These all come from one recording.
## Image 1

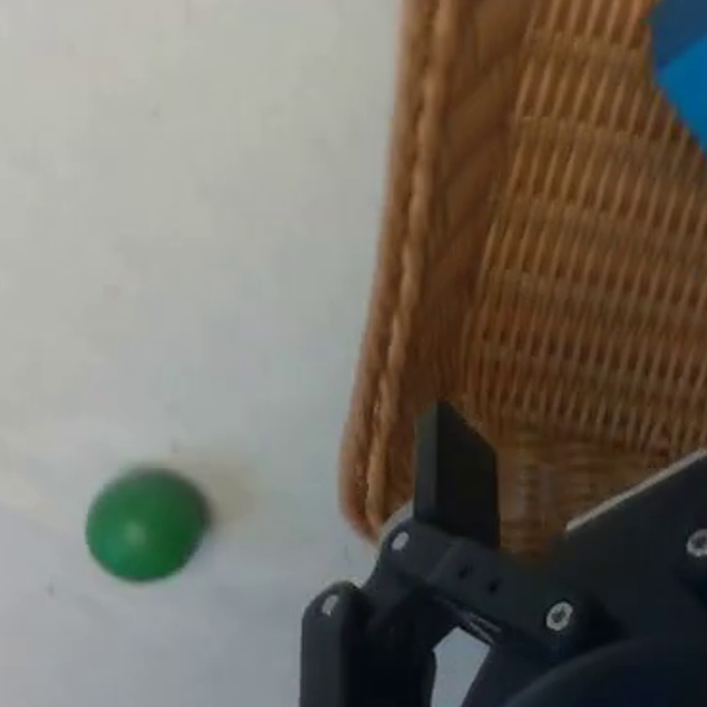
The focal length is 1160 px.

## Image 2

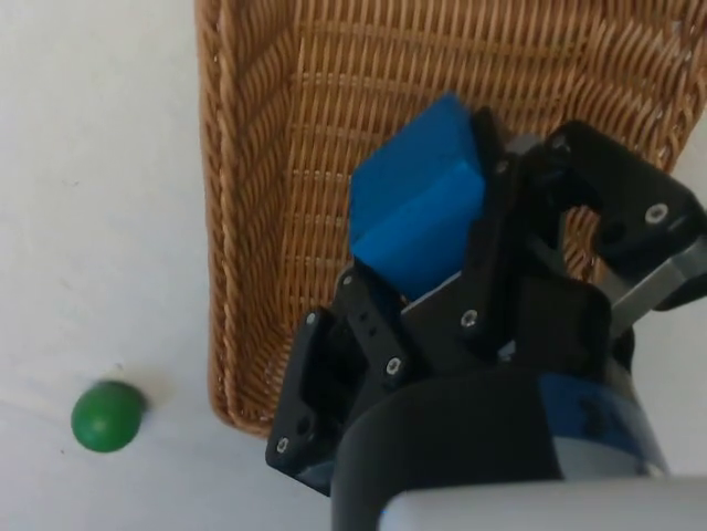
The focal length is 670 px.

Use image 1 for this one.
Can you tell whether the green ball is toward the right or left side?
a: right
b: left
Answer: b
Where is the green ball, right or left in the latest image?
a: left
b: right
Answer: a
